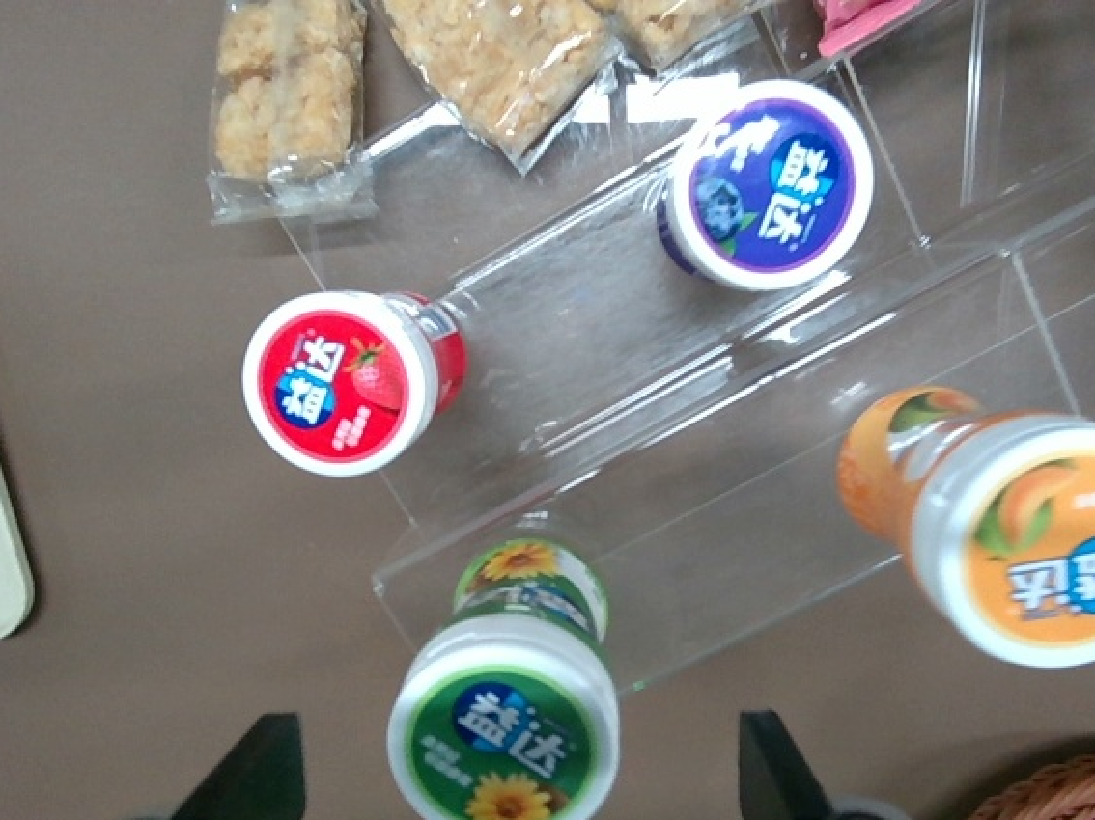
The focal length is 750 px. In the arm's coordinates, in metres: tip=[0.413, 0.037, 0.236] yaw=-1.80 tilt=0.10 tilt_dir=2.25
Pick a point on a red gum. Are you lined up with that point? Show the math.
Red gum: pixel (344, 381)
Spot straight below the gripper: (535, 688)
Error right in the image: about -0.060 m
Error up in the image: about 0.065 m
Image right, in the arm's axes = (cos(yaw), sin(yaw)) = (cos(-1.80), sin(-1.80)) = (-0.227, -0.974)
Image up, in the arm's axes = (-sin(yaw), cos(yaw)) = (0.974, -0.227)
Move = error right * image right + error up * image up = -0.060 * (-0.227, -0.974) + 0.065 * (0.974, -0.227) = (0.077, 0.044) m
New position = tip + move = (0.413, 0.037) + (0.077, 0.044) = (0.490, 0.081) m
Distance to move = sqrt(0.077^2 + 0.044^2) = 0.089 m
Lined up (within 0.02 m)? 0.089 >= 0.02, so no
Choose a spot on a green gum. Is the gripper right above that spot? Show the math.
Green gum: pixel (505, 730)
Spot straight below the gripper: (535, 688)
Error right in the image: about -0.008 m
Error up in the image: about -0.011 m
Image right, in the arm's axes = (cos(yaw), sin(yaw)) = (cos(-1.80), sin(-1.80)) = (-0.227, -0.974)
Image up, in the arm's axes = (-sin(yaw), cos(yaw)) = (0.974, -0.227)
Move = error right * image right + error up * image up = -0.008 * (-0.227, -0.974) + (-0.011) * (0.974, -0.227) = (-0.009, 0.010) m
New position = tip + move = (0.413, 0.037) + (-0.009, 0.010) = (0.404, 0.047) m
Distance to move = sqrt((-0.009)^2 + 0.010^2) = 0.013 m
Lined up (within 0.02 m)? 0.013 < 0.02, so yes
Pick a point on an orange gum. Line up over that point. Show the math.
Orange gum: pixel (1038, 531)
Spot straight below the gripper: (535, 688)
Error right in the image: about 0.108 m
Error up in the image: about 0.036 m
Image right, in the arm's axes = (cos(yaw), sin(yaw)) = (cos(-1.80), sin(-1.80)) = (-0.227, -0.974)
Image up, in the arm's axes = (-sin(yaw), cos(yaw)) = (0.974, -0.227)
Move = error right * image right + error up * image up = 0.108 * (-0.227, -0.974) + 0.036 * (0.974, -0.227) = (0.011, -0.113) m
New position = tip + move = (0.413, 0.037) + (0.011, -0.113) = (0.424, -0.076) m
Distance to move = sqrt(0.011^2 + (-0.113)^2) = 0.114 m
Lined up already (within 0.02 m)? 0.114 >= 0.02, so no
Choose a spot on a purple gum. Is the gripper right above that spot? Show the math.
Purple gum: pixel (767, 184)
Spot straight below the gripper: (535, 688)
Error right in the image: about 0.059 m
Error up in the image: about 0.116 m
Image right, in the arm's axes = (cos(yaw), sin(yaw)) = (cos(-1.80), sin(-1.80)) = (-0.227, -0.974)
Image up, in the arm's axes = (-sin(yaw), cos(yaw)) = (0.974, -0.227)
Move = error right * image right + error up * image up = 0.059 * (-0.227, -0.974) + 0.116 * (0.974, -0.227) = (0.100, -0.084) m
New position = tip + move = (0.413, 0.037) + (0.100, -0.084) = (0.513, -0.047) m
Distance to move = sqrt(0.100^2 + (-0.084)^2) = 0.131 m
Lined up (within 0.02 m)? 0.131 >= 0.02, so no
